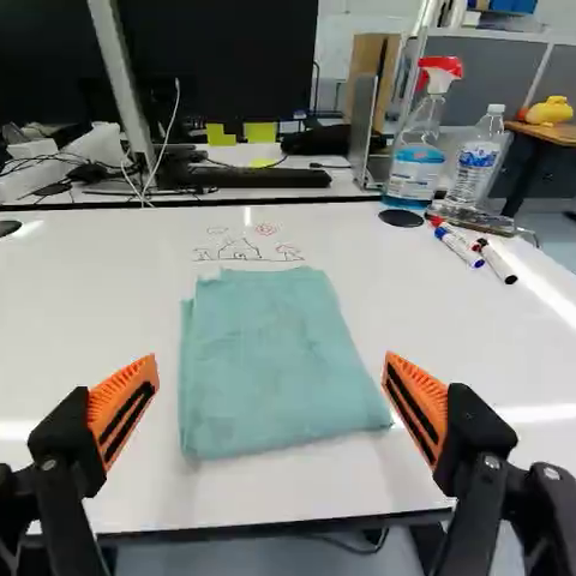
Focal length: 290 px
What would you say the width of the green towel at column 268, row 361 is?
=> roughly 19.3 centimeters
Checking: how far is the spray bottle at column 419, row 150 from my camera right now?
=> Its depth is about 57.6 centimeters.
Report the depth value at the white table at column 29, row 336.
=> I'd say 33.6 centimeters.
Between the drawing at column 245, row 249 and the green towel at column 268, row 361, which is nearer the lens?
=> Pretty sure it's the green towel.
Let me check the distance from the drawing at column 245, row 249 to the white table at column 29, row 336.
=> Just about 32.7 centimeters.
